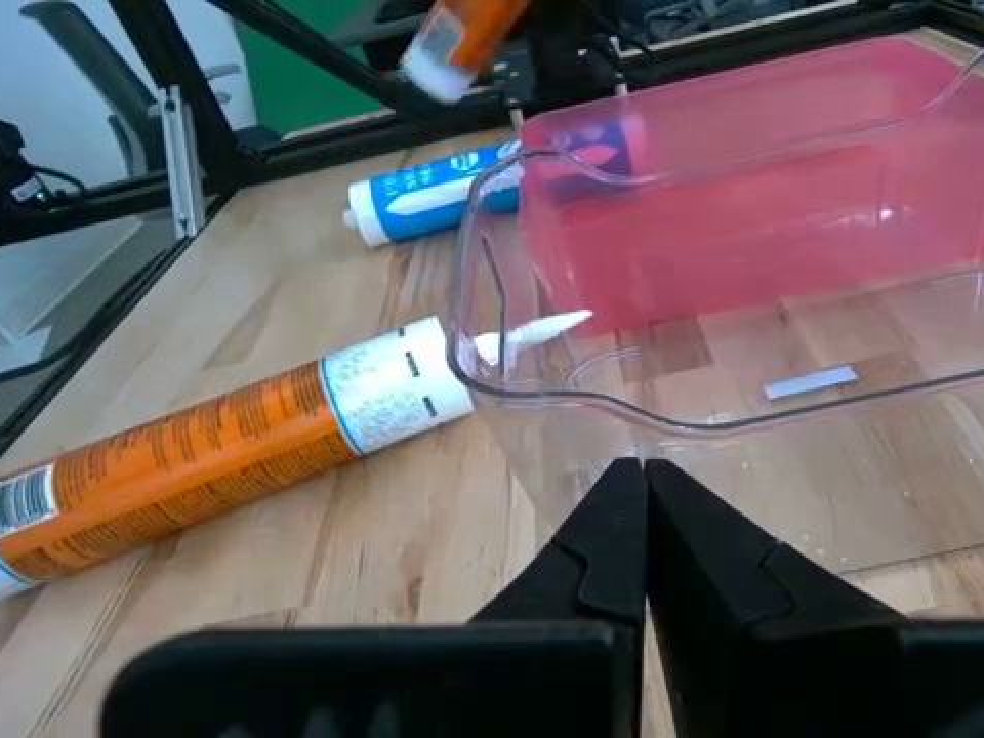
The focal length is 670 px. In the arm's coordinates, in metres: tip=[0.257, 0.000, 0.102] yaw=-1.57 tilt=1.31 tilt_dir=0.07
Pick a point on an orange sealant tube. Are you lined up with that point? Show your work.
Orange sealant tube: at (31, 525)
Where the gripper would land if lowered straight down: below the picture
Gap right in the picture ≈ -0.247 m
Gap up in the picture ≈ 0.093 m
Picture right, in the arm's axes = (cos(yaw), sin(yaw)) = (cos(-1.57), sin(-1.57)) = (0.001, -1.000)
Picture up, in the arm's axes = (-sin(yaw), cos(yaw)) = (1.000, 0.001)
Move = gap right * picture right + gap up * picture up = -0.247 * (0.001, -1.000) + 0.093 * (1.000, 0.001) = (0.093, 0.247) m
New position = tip + move = (0.257, 0.000) + (0.093, 0.247) = (0.350, 0.247) m
Distance to move = sqrt(0.093^2 + 0.247^2) = 0.264 m
Lined up (within 0.02 m)? 0.264 >= 0.02, so no
